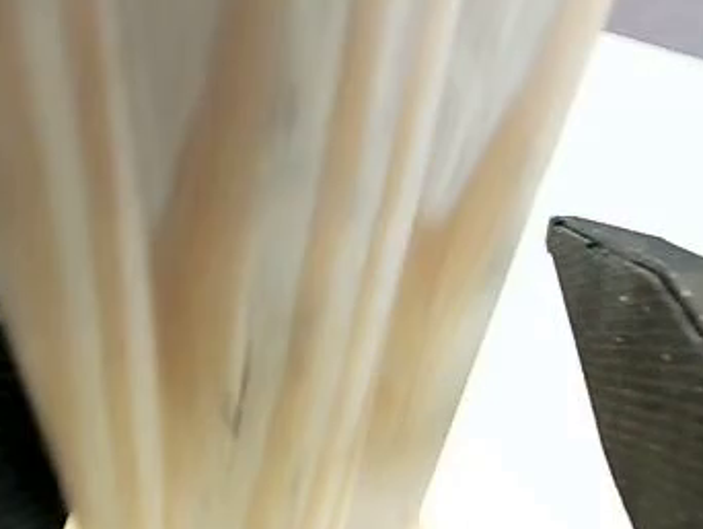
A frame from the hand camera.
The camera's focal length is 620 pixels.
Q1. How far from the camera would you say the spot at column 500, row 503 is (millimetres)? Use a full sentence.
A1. The z-distance from the camera to the spot at column 500, row 503 is 208 millimetres.

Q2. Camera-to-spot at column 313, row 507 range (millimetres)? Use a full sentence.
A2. In camera coordinates, the spot at column 313, row 507 has a depth of 87 millimetres.

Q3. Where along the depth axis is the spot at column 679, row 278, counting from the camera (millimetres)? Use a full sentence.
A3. In camera coordinates, the spot at column 679, row 278 has a depth of 70 millimetres.

